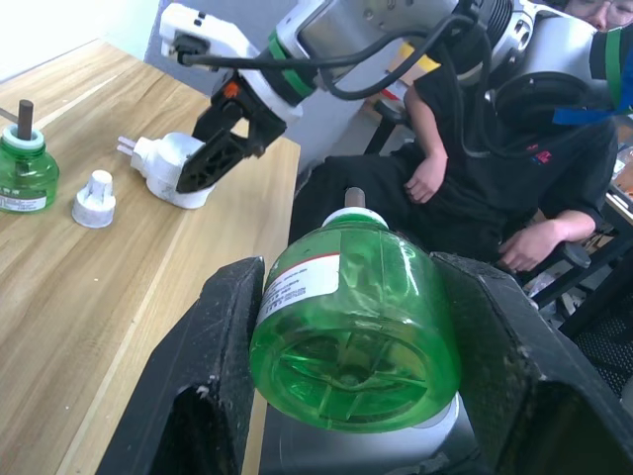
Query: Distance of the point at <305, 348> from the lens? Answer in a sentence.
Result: From the look of it, the point at <305, 348> is 7.5 cm from the camera.
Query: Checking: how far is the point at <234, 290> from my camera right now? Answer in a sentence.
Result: The distance between the lens and the point at <234, 290> is 7.8 cm.
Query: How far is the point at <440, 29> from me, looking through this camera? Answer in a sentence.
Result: In this image, the depth of the point at <440, 29> is roughly 23.8 cm.
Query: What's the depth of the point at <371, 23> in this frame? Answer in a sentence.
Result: The point at <371, 23> has a depth from the camera of 25.1 cm.
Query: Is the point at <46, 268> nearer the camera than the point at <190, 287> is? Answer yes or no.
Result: yes
